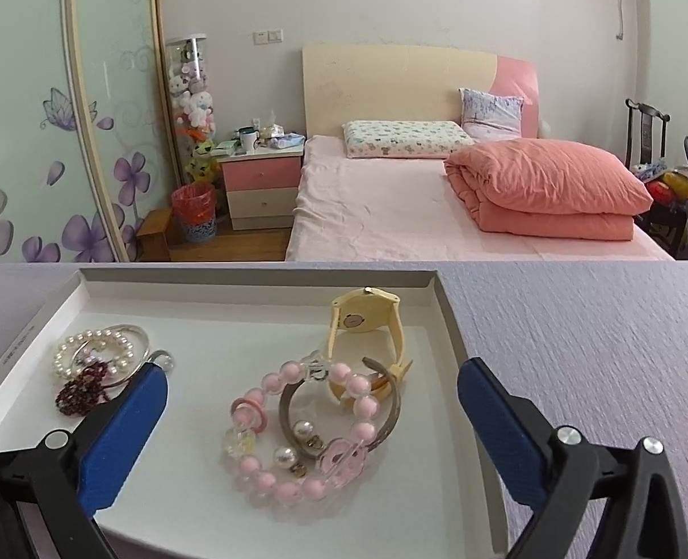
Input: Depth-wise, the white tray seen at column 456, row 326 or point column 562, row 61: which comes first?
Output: the white tray seen at column 456, row 326
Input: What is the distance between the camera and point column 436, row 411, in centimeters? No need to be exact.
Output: 20 centimeters
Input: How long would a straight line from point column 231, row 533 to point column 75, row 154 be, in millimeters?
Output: 1559 millimeters
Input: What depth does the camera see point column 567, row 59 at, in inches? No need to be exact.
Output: 67 inches
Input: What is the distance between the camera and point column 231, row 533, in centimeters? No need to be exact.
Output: 13 centimeters
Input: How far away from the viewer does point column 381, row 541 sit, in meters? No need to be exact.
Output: 0.13 meters
